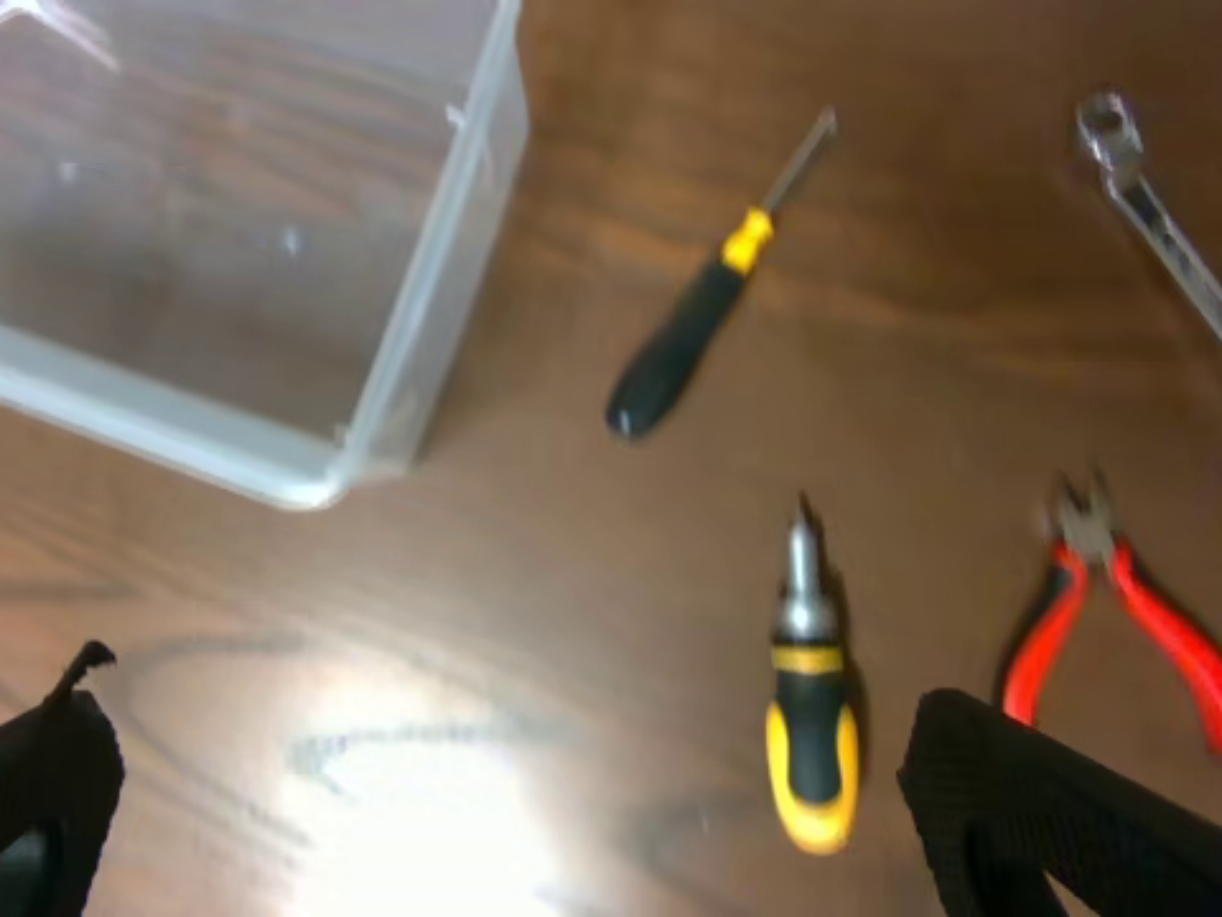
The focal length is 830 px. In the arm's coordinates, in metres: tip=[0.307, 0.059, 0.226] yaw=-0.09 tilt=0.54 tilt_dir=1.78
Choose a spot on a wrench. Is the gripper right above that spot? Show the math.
Wrench: at (1108, 136)
Where the gripper would land: (610, 590)
Offset right in the image ≈ 0.187 m
Offset up in the image ≈ 0.172 m
Image right, in the arm's axes = (cos(yaw), sin(yaw)) = (cos(-0.09), sin(-0.09)) = (0.996, -0.090)
Image up, in the arm's axes = (-sin(yaw), cos(yaw)) = (0.090, 0.996)
Move = offset right · image right + offset up · image up = 0.187 · (0.996, -0.090) + 0.172 · (0.090, 0.996) = (0.202, 0.154) m
Goal = tip + move = (0.307, 0.059) + (0.202, 0.154) = (0.509, 0.213) m
Length of the move = √(0.202² + 0.154²) = 0.254 m
Lined up (within 0.02 m)? 0.254 ≥ 0.02, so no
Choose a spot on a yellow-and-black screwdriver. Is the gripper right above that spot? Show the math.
Yellow-and-black screwdriver: at (655, 378)
Where the gripper would land: (610, 590)
Offset right in the image ≈ 0.019 m
Offset up in the image ≈ 0.082 m
Image right, in the arm's axes = (cos(yaw), sin(yaw)) = (cos(-0.09), sin(-0.09)) = (0.996, -0.090)
Image up, in the arm's axes = (-sin(yaw), cos(yaw)) = (0.090, 0.996)
Move = offset right · image right + offset up · image up = 0.019 · (0.996, -0.090) + 0.082 · (0.090, 0.996) = (0.026, 0.080) m
Goal = tip + move = (0.307, 0.059) + (0.026, 0.080) = (0.333, 0.139) m
Length of the move = √(0.026² + 0.080²) = 0.084 m
Lined up (within 0.02 m)? 0.084 ≥ 0.02, so no
